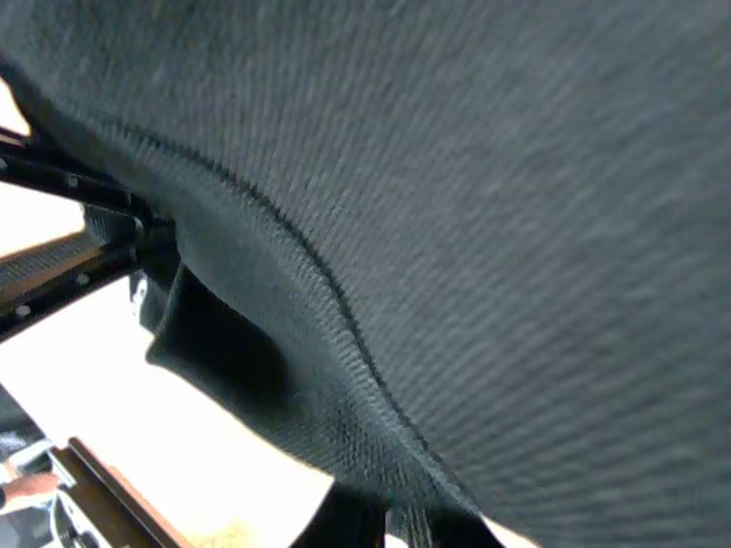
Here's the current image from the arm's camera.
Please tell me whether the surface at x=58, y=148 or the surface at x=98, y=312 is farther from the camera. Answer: The surface at x=98, y=312 sits farther back.
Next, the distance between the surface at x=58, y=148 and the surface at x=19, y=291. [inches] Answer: ~1.4 inches
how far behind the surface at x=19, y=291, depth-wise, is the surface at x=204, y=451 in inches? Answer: Roughly 4.4 inches.
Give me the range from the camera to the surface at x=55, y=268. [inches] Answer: Approximately 5.2 inches.
